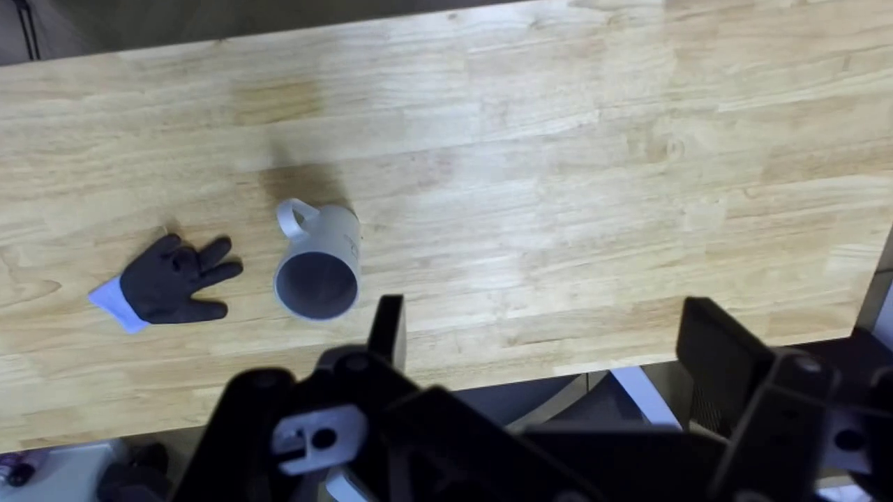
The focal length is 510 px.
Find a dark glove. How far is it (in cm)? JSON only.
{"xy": [144, 297], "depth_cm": 62.5}
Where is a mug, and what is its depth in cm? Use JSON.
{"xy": [317, 270], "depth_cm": 58.9}
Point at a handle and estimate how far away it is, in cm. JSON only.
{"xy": [293, 206], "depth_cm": 51.4}
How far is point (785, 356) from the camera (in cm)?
11.9
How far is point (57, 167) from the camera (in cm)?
55.5
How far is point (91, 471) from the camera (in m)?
1.438
